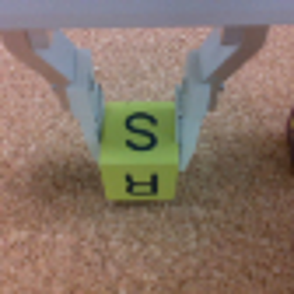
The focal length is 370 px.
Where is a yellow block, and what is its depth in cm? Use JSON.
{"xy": [138, 159], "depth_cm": 16.7}
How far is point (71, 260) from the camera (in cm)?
17.0
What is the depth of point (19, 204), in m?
0.190
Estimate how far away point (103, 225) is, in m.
0.182
